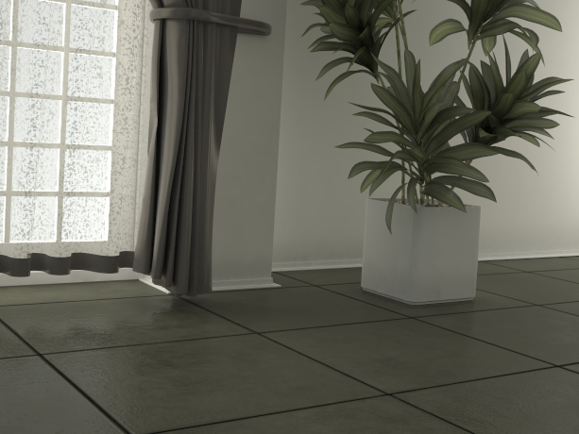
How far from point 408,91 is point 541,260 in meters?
1.82

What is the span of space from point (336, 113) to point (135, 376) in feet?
6.33

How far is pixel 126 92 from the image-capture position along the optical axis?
8.86ft

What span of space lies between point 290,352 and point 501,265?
2.07 meters

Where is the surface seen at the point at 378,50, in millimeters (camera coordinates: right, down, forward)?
(329, -619, 3062)

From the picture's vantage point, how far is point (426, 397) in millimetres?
1911

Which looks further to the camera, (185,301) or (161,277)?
(185,301)

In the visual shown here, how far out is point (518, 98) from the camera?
305 centimetres

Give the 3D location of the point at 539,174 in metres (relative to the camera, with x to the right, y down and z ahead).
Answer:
(1.33, -0.23, 4.35)

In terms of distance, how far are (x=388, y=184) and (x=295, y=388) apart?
201 centimetres

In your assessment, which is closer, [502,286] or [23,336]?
[23,336]

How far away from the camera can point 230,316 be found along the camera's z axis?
2.65 meters

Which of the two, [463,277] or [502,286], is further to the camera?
[502,286]

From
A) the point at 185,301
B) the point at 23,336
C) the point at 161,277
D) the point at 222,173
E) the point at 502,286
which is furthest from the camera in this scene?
the point at 502,286

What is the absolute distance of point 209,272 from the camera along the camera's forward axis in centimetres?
283

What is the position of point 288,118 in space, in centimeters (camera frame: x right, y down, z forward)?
(0, -42, 350)

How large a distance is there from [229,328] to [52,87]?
956 mm

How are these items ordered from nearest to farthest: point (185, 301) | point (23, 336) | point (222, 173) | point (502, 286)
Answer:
point (23, 336) < point (185, 301) < point (222, 173) < point (502, 286)

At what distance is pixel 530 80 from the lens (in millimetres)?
3144

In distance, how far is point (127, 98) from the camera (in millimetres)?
2706

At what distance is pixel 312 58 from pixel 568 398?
201cm

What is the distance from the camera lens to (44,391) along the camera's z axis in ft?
6.06

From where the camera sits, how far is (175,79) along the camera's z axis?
2.57 m
